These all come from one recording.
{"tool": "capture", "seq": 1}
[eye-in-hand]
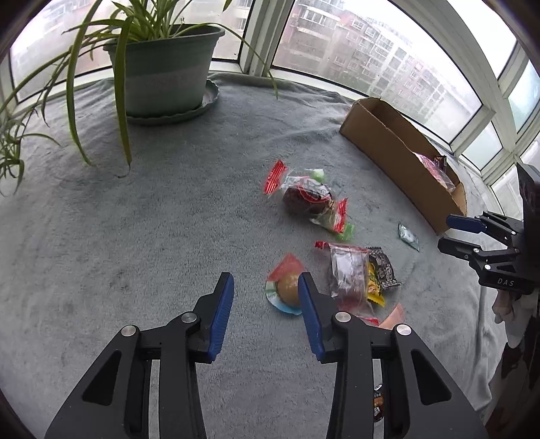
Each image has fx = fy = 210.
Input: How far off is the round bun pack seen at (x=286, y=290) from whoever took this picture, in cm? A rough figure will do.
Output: 15 centimetres.
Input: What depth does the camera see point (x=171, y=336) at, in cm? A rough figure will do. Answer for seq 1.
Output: 6 centimetres.
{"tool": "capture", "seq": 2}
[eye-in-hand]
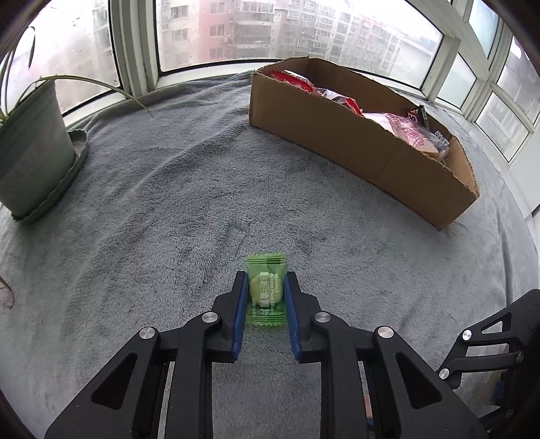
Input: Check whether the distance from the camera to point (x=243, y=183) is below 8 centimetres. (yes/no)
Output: No.
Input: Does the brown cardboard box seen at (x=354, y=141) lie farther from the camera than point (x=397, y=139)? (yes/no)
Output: Yes.
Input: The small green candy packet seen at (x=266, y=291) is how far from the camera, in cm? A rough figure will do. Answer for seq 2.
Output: 11 centimetres.
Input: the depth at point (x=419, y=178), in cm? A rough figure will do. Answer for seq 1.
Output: 24 centimetres.
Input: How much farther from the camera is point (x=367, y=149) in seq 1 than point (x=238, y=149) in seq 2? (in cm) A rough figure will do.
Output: 10 centimetres.
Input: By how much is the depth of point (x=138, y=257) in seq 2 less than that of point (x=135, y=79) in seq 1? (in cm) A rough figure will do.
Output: 2 centimetres.
